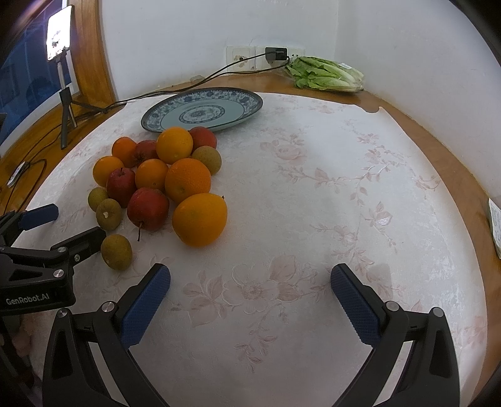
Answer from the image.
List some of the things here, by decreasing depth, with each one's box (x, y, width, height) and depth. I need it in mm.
- white wall socket: [255, 45, 50, 25], 468 mm
- white wall socket: [226, 46, 30, 26], 420 mm
- black power adapter: [265, 47, 22, 18], 403 mm
- green lettuce: [287, 57, 77, 35], 366 mm
- blue patterned plate: [141, 87, 122, 45], 260 mm
- red apple: [189, 126, 28, 26], 166 mm
- orange fruit: [111, 137, 26, 31], 158 mm
- red apple: [133, 140, 25, 26], 156 mm
- orange fruit: [156, 127, 37, 38], 144 mm
- orange fruit: [93, 156, 32, 32], 139 mm
- orange fruit: [135, 158, 33, 34], 133 mm
- red apple: [106, 168, 31, 40], 130 mm
- orange fruit: [165, 158, 46, 46], 128 mm
- red apple: [127, 187, 42, 44], 115 mm
- orange fruit: [172, 193, 55, 54], 110 mm

